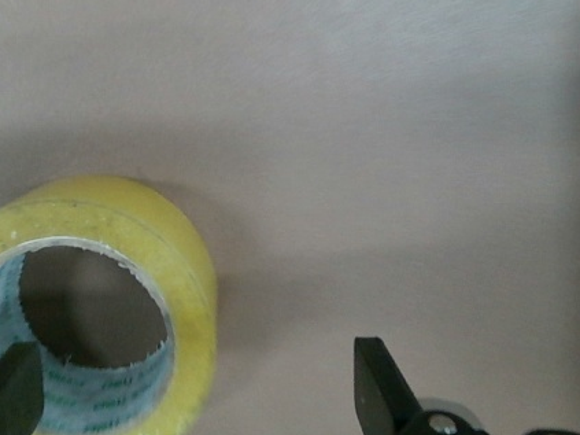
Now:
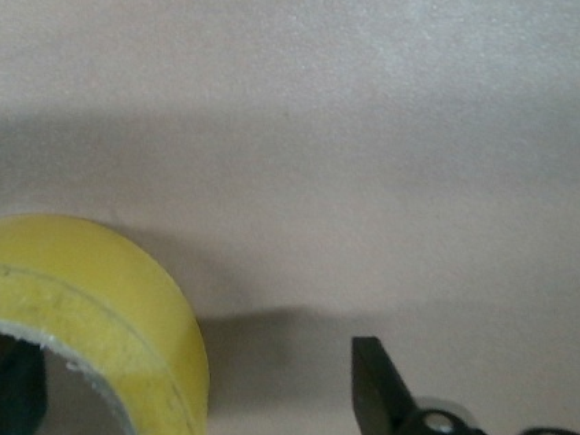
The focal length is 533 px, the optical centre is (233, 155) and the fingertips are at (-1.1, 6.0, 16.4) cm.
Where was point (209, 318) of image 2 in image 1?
[214, 241]
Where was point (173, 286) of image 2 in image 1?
[186, 219]
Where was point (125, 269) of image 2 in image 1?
[151, 204]
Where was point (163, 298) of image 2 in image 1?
[178, 222]
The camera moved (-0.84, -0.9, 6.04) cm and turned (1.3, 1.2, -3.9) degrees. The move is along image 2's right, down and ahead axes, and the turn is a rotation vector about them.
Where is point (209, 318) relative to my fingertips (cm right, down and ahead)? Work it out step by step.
Match in image 1: (214, 241)
Lens distortion: small
Without the rotation = (214, 241) rotated by (-1.3, -1.2, 3.9) degrees = (196, 252)
Shift in y = 252 − 318 = -66 px
Pixels from centre = 252 − 155 = 97 px
Depth = (focal length × move down − pixels from centre × move ahead) ÷ shift = (533 × (-0.9) − 97 × 6.04) ÷ (-66) = (-479.7 − 585.88) ÷ (-66) = -1065.58 ÷ (-66) = 16.1 cm
Right of the camera = (x − centre x) × depth ÷ focal length = (209 − 233) × 16.1 ÷ 533 = -0.7 cm
Down from the camera = (y − centre y) × depth ÷ focal length = (318 − 155) × 16.1 ÷ 533 = 4.9 cm
From the fingertips = (right, down, depth) − fingertips = (-0.7, 4.9, 16.1) − (-1.1, 6.0, 16.4) = (0.4, -1.1, -0.3) cm
Would the fingertips close on that exact spot? maybe
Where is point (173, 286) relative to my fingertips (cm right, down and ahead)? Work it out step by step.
Match in image 1: (186, 219)
Lens distortion: small
Without the rotation = (186, 219) rotated by (-1.3, -1.2, 3.9) degrees = (170, 228)
Shift in y = 228 − 286 = -58 px
Pixels from centre = 228 − 155 = 73 px
Depth = (focal length × move down − pixels from centre × move ahead) ÷ shift = (533 × (-0.9) − 73 × 6.04) ÷ (-58) = (-479.7 − 440.92) ÷ (-58) = -920.62 ÷ (-58) = 15.9 cm
Right of the camera = (x − centre x) × depth ÷ focal length = (173 − 233) × 15.9 ÷ 533 = -1.8 cm
Down from the camera = (y − centre y) × depth ÷ focal length = (286 − 155) × 15.9 ÷ 533 = 3.9 cm
From the fingertips = (right, down, depth) − fingertips = (-1.8, 3.9, 15.9) − (-1.1, 6.0, 16.4) = (-0.7, -2.1, -0.5) cm
Would the fingertips close on that exact spot? no
